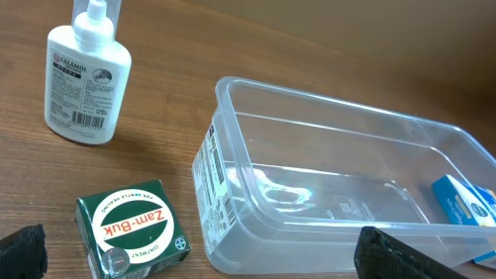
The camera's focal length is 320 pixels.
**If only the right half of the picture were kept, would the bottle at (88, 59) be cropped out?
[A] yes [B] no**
A

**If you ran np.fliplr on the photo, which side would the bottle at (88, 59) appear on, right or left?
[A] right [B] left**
A

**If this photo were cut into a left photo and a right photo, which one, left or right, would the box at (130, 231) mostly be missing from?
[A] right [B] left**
A

